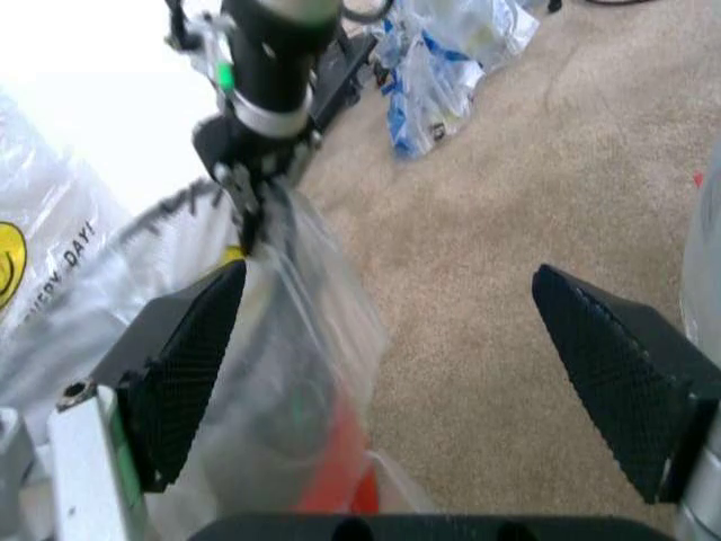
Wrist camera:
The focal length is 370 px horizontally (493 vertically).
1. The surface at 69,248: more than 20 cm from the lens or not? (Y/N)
Y
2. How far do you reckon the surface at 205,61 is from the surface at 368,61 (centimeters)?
115.7
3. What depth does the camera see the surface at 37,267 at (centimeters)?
41.4
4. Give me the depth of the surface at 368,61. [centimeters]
129.3
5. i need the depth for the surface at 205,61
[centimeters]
24.0
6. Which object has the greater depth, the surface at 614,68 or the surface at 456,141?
surface at 456,141
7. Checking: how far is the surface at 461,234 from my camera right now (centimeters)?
60.5
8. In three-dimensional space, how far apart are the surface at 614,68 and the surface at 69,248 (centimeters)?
85.9
